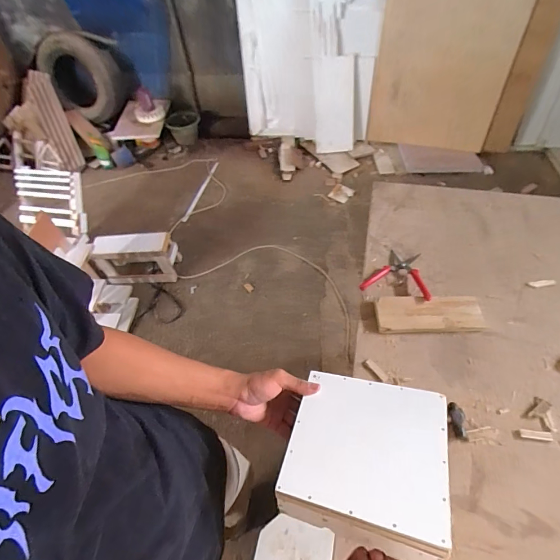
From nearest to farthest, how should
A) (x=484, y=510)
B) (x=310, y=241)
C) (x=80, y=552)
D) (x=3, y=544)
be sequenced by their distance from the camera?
1. (x=3, y=544)
2. (x=80, y=552)
3. (x=484, y=510)
4. (x=310, y=241)

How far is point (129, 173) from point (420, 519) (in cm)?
268.5

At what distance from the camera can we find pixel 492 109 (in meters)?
1.96

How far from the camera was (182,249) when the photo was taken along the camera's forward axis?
2.05 metres

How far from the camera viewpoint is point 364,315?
2.622ft

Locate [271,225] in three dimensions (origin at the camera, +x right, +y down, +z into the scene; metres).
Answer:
(-0.052, -0.325, 2.111)

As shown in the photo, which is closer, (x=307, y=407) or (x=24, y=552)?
(x=24, y=552)

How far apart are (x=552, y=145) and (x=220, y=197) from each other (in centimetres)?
199.1

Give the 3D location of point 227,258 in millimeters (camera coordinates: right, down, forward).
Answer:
(-290, -119, 1942)

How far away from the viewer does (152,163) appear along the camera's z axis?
257.4 cm

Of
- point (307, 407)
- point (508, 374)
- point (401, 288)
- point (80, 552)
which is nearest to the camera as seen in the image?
point (80, 552)

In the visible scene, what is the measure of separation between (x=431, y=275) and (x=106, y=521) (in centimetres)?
77.0

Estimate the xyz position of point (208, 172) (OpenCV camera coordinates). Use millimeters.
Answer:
(-506, -756, 2488)

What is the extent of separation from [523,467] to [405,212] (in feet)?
2.11

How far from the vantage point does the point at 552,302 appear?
0.78 metres

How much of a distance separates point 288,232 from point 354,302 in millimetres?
599

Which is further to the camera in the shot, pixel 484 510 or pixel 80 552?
pixel 484 510

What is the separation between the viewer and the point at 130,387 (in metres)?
0.47

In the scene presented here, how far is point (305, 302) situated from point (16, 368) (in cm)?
152.4

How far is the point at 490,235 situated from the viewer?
904mm

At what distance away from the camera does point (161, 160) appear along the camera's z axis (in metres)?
2.60

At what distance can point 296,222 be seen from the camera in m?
2.10

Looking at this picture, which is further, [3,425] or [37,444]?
[37,444]
